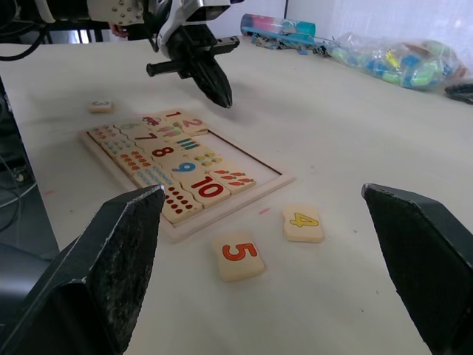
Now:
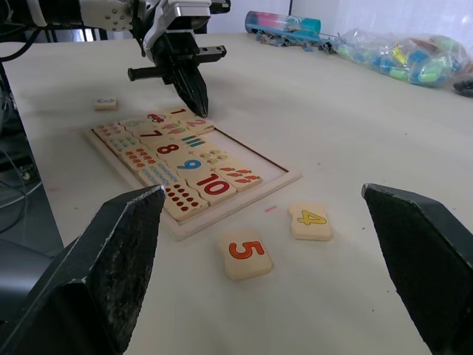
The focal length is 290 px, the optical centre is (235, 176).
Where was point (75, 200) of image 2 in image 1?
[70, 203]
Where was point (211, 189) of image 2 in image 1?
[205, 192]
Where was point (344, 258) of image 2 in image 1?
[335, 259]
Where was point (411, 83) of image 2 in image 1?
[403, 86]
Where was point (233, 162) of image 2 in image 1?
[228, 165]
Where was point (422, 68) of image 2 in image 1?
[414, 72]
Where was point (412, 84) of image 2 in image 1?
[405, 88]
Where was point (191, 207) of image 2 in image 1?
[185, 209]
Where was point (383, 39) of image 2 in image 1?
[376, 43]
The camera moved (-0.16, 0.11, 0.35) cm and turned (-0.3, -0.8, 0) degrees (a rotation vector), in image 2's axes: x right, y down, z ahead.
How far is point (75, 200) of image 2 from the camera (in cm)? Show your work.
In image 1: (70, 203)
Lens distortion: small
Corrected for the turn = (70, 203) rotated by (0.3, 0.8, 0) degrees = (75, 201)
Shift in y = 201 - 200 = 1 px, too small to triangulate
Depth ~ 21.9 cm
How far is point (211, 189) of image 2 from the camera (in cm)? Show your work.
In image 1: (205, 192)
Lens distortion: small
Corrected for the turn = (205, 192) rotated by (0.3, 0.8, 0) degrees = (209, 190)
Shift in x = 209 - 211 = -2 px, too small to triangulate
Depth ~ 23.1 cm
